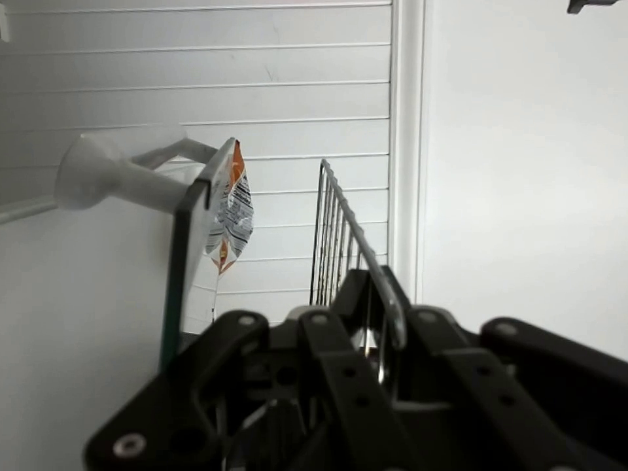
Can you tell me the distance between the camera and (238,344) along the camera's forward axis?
0.111 meters

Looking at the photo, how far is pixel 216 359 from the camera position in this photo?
10.5 cm

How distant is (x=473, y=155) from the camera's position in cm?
117.8

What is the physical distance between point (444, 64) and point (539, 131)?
28.3 cm

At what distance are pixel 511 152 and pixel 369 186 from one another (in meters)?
0.345

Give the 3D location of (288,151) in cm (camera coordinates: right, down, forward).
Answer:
(-6.3, -20.1, 114.5)

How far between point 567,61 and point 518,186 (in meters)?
0.302

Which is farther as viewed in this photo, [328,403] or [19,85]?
[19,85]

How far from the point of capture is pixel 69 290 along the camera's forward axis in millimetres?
176

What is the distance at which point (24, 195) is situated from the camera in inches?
42.75

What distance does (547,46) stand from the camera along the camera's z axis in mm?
1153

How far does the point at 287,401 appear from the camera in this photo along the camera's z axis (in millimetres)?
123

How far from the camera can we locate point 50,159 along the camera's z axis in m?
1.077

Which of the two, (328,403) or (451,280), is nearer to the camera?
(328,403)

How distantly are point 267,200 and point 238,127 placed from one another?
0.185 metres

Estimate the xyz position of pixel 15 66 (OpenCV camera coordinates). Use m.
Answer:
(-0.664, -0.377, 1.021)

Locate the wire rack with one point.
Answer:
(366, 255)

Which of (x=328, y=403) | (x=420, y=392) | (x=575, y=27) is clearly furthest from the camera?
(x=575, y=27)
